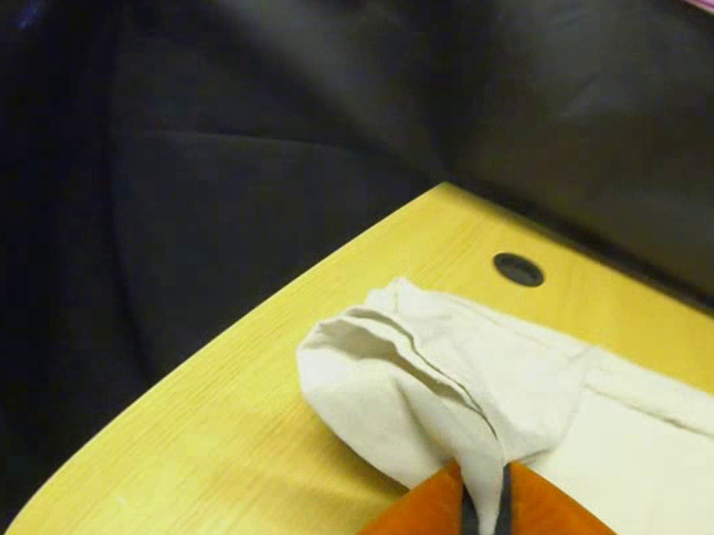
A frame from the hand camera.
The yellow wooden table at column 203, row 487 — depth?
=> Around 7 in
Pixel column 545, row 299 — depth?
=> Around 13 in
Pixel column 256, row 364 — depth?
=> Around 9 in
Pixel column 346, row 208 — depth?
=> Around 19 in
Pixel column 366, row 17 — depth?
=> Around 14 in
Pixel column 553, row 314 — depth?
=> Around 13 in
